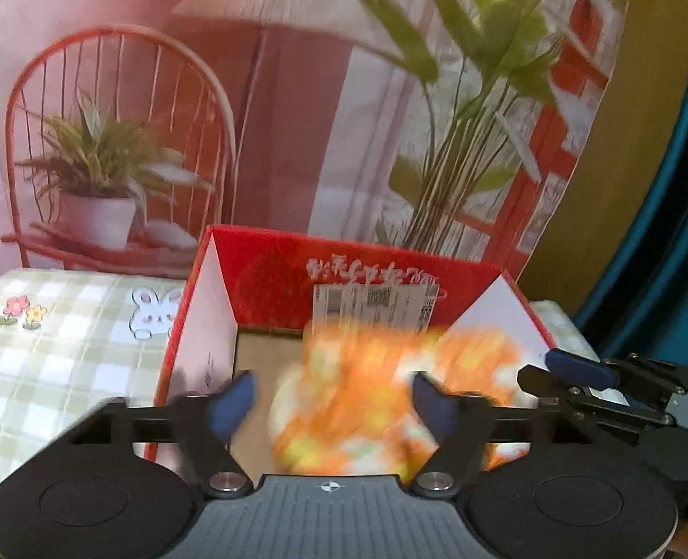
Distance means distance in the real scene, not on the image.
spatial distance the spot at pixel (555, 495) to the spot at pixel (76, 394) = 359 mm.
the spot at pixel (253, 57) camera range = 349 mm.
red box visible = Yes.
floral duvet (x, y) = No floral duvet in view.
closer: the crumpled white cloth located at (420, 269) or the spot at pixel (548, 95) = No crumpled white cloth in view.
